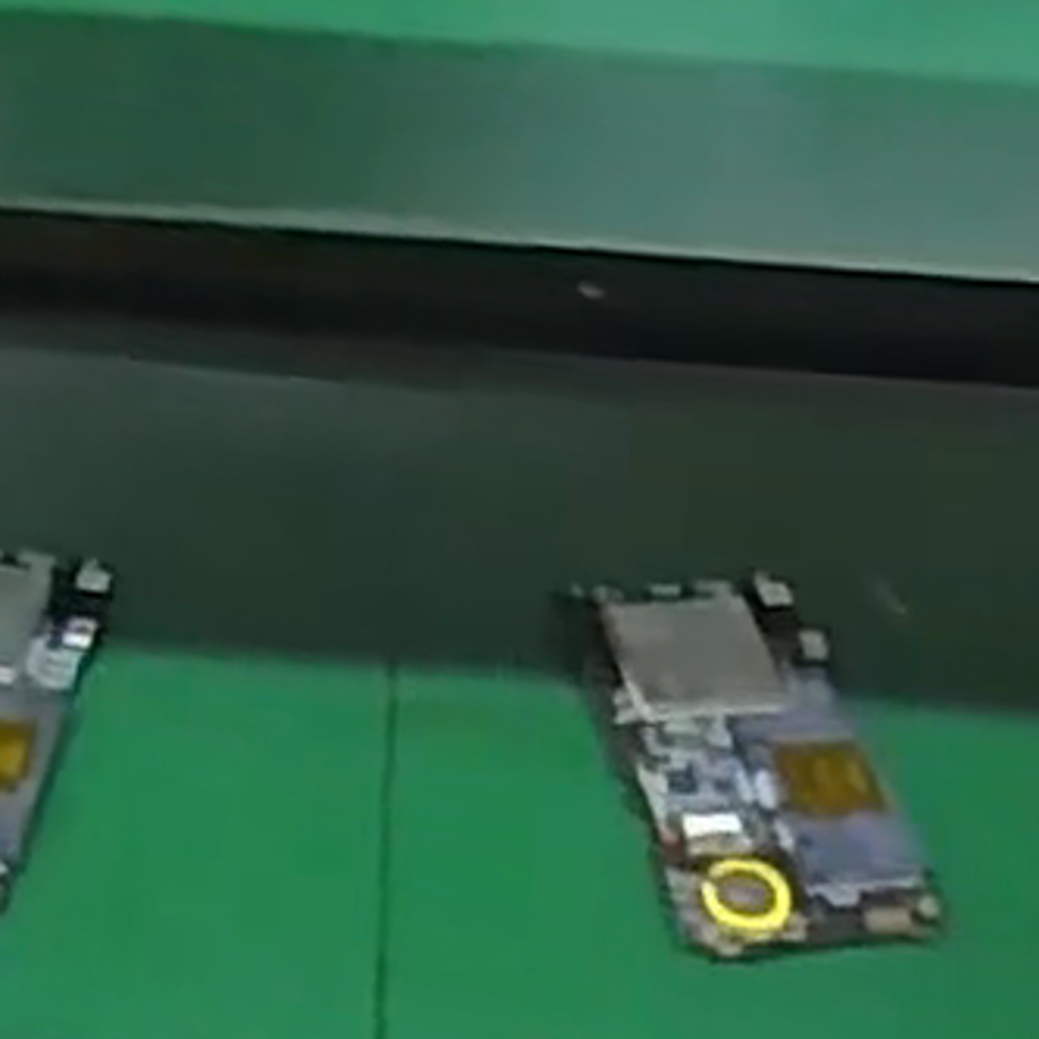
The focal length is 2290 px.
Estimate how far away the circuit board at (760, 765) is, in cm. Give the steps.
Edge pixels: (695, 580), (817, 947)
Actual span ~ 9.8 cm
Span in pixels = sqrt((817 - 695)**2 + (947 - 580)**2) = 387 px
Distance = focal length * actual span / span in pixels = 2290 * 9.8 / 387 = 58.0 cm
